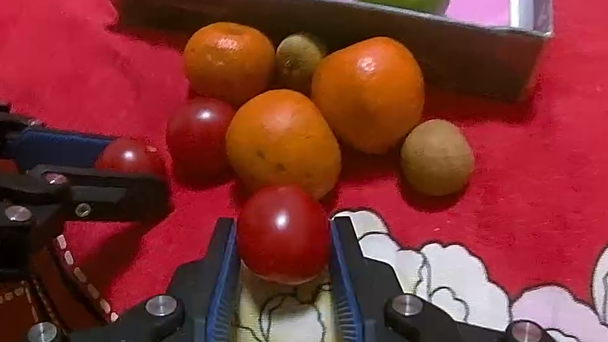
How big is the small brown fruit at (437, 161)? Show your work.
Real size ≈ 2.6 cm
Endpoints: (428, 121), (445, 195)
Size in pixels = sqrt((445 - 428)^2 + (195 - 121)^2) = 76 px
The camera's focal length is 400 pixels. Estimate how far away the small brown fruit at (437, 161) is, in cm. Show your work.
Distance from the camera = focal length * real size / size in pixels = 400 * 2.6 / 76 = 13.7 cm
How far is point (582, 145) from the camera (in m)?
0.123
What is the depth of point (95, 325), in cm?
13.0
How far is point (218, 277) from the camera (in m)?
0.091
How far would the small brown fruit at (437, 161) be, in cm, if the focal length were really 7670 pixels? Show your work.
Distance from the camera = focal length * real size / size in pixels = 7670 * 2.6 / 76 = 262.4 cm
